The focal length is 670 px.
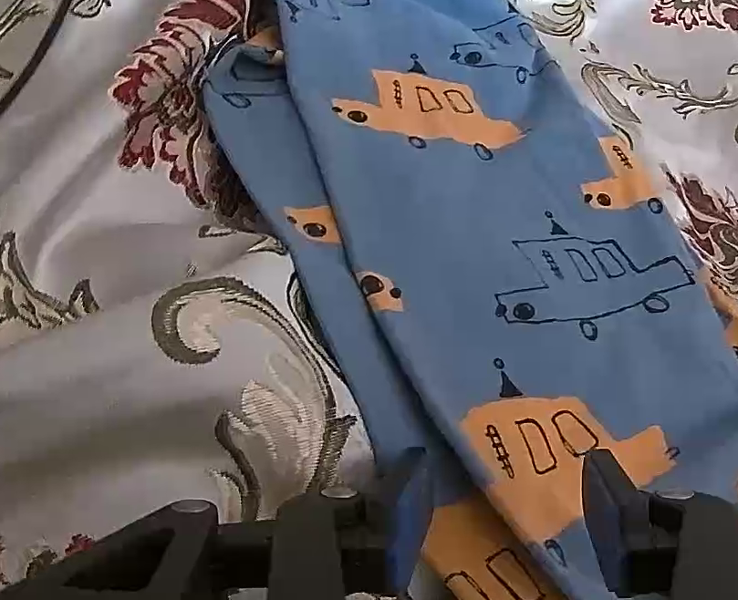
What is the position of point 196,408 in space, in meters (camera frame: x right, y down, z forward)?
(-0.039, 0.024, 0.147)

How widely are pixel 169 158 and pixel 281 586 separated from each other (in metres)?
0.18

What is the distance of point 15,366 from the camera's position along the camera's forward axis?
0.419 feet

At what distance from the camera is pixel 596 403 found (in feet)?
0.70

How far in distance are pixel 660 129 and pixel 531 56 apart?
0.507ft

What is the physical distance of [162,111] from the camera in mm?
227

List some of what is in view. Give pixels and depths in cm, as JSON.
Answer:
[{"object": "floral satin bedspread", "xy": [5, 135], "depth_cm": 18.6}]

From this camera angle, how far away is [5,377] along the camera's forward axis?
0.13 m

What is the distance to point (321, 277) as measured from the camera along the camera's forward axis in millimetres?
198

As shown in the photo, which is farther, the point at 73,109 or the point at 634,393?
the point at 634,393

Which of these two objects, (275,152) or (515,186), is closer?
(275,152)

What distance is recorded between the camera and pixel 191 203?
0.22 metres

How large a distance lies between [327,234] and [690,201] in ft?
0.92

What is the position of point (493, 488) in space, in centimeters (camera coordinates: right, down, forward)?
(3.2, 5.0, 17.3)

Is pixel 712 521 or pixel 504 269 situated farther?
pixel 504 269

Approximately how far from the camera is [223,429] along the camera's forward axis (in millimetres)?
150

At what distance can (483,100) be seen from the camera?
0.31 meters

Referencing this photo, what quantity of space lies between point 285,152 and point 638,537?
0.18 m
